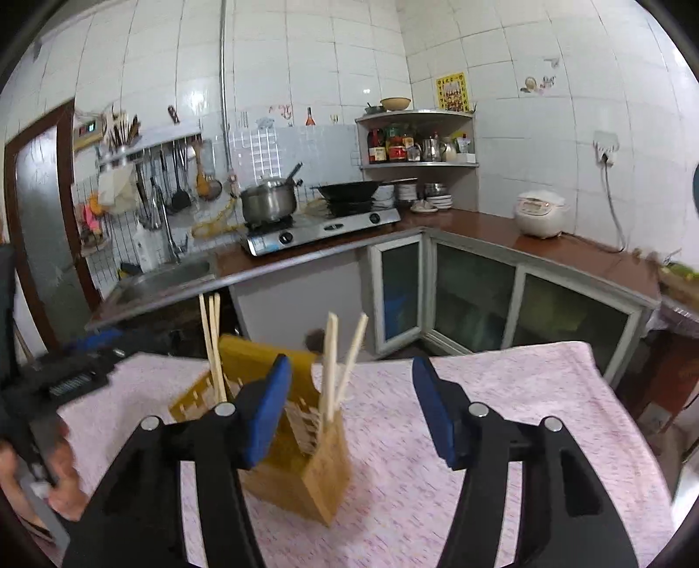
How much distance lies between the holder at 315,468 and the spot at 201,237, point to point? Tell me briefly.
~1.35 m

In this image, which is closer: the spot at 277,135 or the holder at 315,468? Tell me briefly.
The nearer one is the holder at 315,468.

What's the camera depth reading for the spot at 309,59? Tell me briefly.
1.19 m or so.

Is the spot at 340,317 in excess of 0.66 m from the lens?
Yes

